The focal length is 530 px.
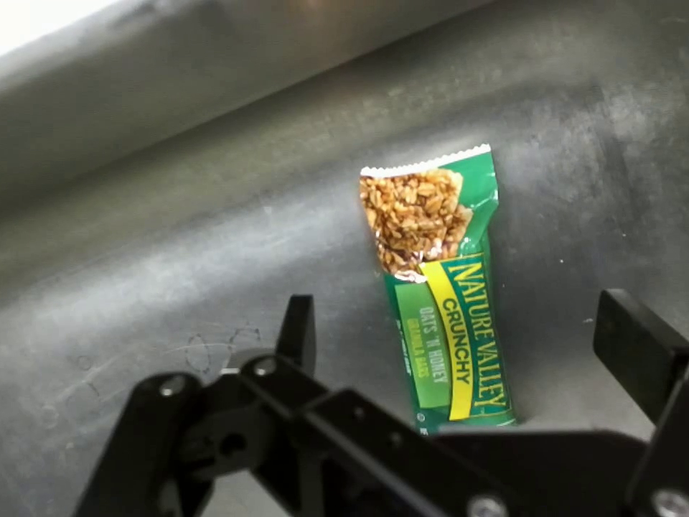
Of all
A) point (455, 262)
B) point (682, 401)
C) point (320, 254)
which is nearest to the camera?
point (682, 401)

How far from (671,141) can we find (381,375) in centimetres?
14.9

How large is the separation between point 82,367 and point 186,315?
0.058 meters

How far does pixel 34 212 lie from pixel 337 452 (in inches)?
7.66

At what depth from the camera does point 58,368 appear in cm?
24.8

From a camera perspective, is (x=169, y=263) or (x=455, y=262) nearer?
(x=455, y=262)

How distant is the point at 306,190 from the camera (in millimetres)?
219

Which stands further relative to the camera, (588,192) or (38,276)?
(38,276)

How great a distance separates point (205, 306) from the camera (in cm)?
23.5

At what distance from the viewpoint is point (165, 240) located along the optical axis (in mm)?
229

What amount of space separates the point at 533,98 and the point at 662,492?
16.2 centimetres

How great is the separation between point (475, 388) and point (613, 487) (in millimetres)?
135

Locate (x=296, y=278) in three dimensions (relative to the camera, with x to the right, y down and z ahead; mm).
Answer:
(-21, 9, 229)

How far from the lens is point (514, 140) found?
20.6 centimetres

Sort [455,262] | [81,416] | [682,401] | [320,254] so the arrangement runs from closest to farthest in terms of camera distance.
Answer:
[682,401]
[455,262]
[320,254]
[81,416]

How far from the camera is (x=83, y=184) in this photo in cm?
21.6

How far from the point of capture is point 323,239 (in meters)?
0.223

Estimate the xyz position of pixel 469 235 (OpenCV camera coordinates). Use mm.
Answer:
(48, -9, 203)

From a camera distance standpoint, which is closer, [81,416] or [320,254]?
[320,254]

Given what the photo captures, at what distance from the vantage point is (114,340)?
9.56 inches

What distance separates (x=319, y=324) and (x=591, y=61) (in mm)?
150

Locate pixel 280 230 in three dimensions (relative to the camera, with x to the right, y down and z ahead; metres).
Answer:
(-0.027, -0.012, 0.224)

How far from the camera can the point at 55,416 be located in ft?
0.835
